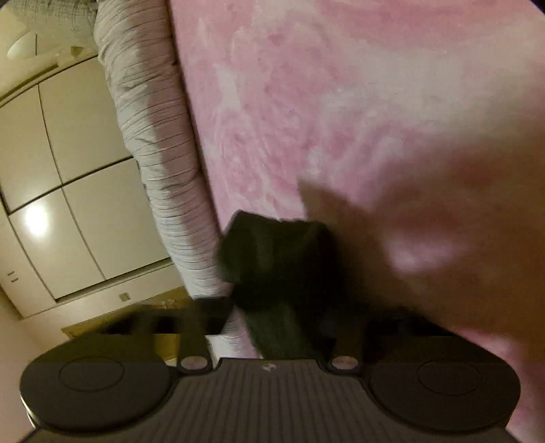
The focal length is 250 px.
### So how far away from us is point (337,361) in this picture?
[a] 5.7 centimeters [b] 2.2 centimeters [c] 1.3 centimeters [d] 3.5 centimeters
[a] 5.7 centimeters

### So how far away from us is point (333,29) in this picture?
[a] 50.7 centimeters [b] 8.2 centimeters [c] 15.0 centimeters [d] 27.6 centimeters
[b] 8.2 centimeters

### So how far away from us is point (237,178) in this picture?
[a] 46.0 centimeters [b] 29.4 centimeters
[b] 29.4 centimeters

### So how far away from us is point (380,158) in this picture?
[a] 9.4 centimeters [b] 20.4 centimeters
[a] 9.4 centimeters

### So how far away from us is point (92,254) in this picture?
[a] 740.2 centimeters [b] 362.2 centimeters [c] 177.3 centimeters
[c] 177.3 centimeters

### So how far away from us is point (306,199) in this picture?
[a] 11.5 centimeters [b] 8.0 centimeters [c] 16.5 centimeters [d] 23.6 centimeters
[c] 16.5 centimeters

